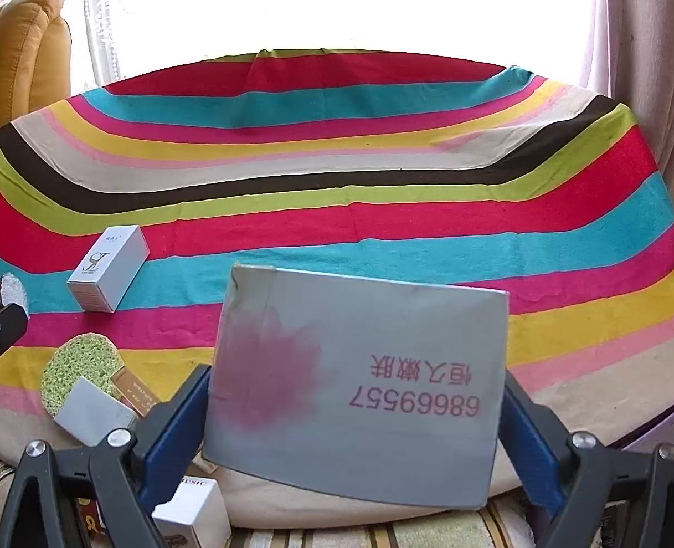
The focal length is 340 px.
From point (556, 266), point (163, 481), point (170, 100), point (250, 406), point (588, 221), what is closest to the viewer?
point (163, 481)

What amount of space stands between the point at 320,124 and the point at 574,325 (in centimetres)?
47.0

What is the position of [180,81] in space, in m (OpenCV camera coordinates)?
(-0.282, -0.339, 0.490)

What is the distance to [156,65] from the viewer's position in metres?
0.52

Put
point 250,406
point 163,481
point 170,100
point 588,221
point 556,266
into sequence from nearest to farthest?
point 163,481 < point 250,406 < point 556,266 < point 588,221 < point 170,100

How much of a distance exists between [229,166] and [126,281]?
24.3 cm

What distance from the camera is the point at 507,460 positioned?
0.521 feet

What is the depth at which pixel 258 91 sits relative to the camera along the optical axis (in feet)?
1.67

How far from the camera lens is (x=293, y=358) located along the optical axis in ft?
0.31

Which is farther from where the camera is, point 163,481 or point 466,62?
point 466,62

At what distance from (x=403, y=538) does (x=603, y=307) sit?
0.844 ft

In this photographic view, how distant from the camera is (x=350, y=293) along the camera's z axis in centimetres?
9.8

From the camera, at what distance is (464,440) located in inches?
3.16

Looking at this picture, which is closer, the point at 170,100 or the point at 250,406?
the point at 250,406

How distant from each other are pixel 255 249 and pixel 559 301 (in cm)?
27.5

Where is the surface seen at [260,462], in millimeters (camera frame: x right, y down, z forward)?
(-23, 54, 86)

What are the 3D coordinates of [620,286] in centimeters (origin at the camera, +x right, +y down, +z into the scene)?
(28.6, 1.4, 25.7)

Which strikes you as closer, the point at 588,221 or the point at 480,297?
the point at 480,297

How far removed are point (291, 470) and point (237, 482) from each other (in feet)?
0.34

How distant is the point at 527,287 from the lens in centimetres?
26.2

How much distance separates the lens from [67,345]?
0.660 feet

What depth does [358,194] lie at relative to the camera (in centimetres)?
37.5

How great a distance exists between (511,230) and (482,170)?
0.14m
